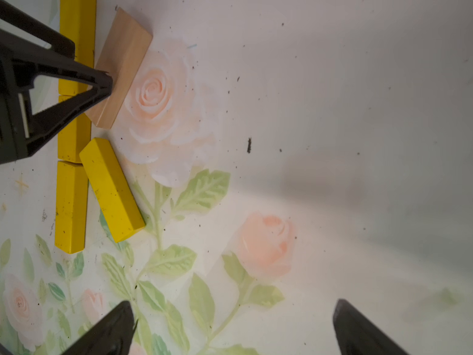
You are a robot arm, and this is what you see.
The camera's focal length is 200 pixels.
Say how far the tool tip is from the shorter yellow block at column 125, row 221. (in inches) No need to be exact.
Around 6 in
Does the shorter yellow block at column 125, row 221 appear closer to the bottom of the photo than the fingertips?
No
